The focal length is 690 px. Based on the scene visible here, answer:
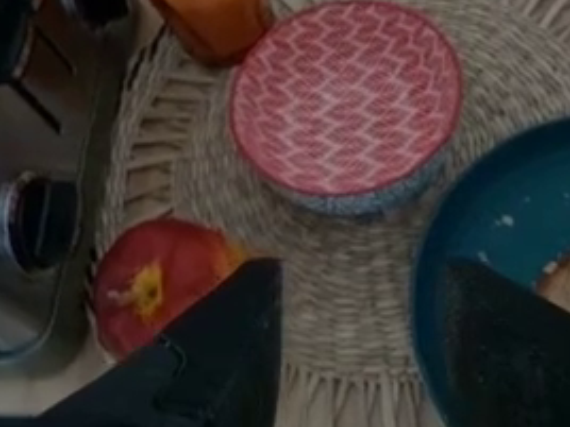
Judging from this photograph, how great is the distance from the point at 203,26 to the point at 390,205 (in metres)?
0.16

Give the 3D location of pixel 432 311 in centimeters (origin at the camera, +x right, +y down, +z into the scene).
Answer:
(7.1, 4.7, 33.2)

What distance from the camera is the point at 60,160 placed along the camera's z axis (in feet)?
1.25

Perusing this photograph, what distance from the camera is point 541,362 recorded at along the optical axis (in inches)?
2.82

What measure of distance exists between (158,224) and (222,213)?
0.282 feet

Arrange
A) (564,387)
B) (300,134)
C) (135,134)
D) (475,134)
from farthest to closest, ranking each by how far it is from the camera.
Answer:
(135,134) → (475,134) → (300,134) → (564,387)

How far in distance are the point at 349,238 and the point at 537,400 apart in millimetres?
304

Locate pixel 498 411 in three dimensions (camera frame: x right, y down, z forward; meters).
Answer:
(0.026, 0.024, 0.084)

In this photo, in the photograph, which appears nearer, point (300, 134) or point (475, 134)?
point (300, 134)

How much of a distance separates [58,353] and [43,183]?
0.312 ft

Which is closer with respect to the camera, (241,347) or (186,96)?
(241,347)

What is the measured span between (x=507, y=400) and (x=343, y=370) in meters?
0.27

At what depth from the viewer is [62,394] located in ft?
1.26

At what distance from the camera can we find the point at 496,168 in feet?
1.14

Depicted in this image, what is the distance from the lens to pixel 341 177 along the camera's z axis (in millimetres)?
328

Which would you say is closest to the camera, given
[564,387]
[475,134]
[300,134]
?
[564,387]

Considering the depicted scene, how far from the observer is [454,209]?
343 millimetres

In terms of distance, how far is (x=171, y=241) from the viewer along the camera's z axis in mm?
310

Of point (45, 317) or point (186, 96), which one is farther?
point (186, 96)

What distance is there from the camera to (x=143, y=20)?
0.48 meters

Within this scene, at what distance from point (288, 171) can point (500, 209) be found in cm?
11.2

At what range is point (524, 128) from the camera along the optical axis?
343 millimetres

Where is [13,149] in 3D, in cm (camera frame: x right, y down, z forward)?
(-13.3, -3.2, 34.2)
